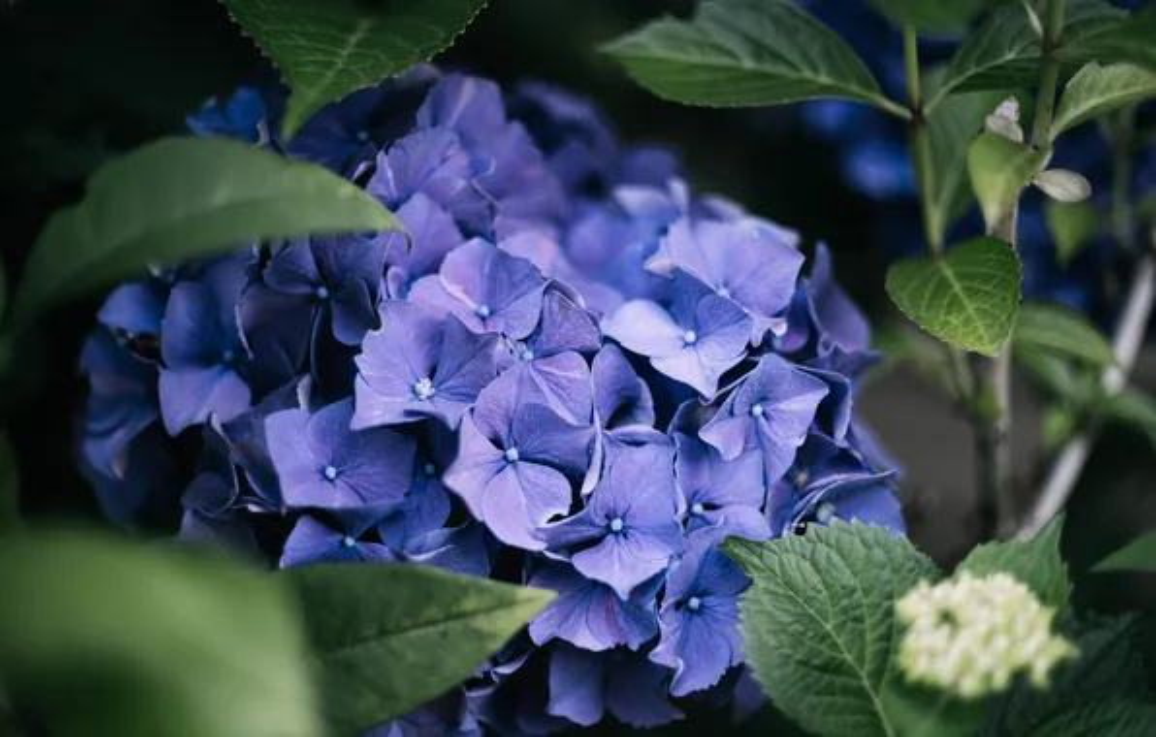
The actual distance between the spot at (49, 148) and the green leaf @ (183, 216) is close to 20 centimeters.
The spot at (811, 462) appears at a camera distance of 54 centimeters.
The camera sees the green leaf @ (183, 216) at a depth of 42 centimeters.
